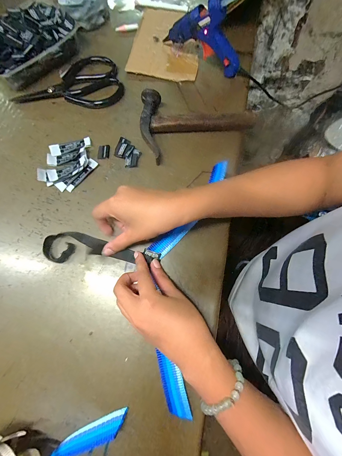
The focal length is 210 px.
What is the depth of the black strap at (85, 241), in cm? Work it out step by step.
Edges: (42, 252), (134, 252)
Physical size across the line of sight ≈ 12.8 cm
Apparent size = 134 − 42 = 92 px
Depth = focal length × physical size / apparent size = 210 × 12.8 / 92 = 29.2 cm
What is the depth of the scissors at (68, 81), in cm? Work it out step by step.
Edges: (12, 98), (122, 97)
Physical size across the line of sight ≈ 18.9 cm
Apparent size = √((122 − 12)² + (98 − 97)²) = 110 px
Depth = focal length × physical size / apparent size = 210 × 18.9 / 110 = 36.1 cm
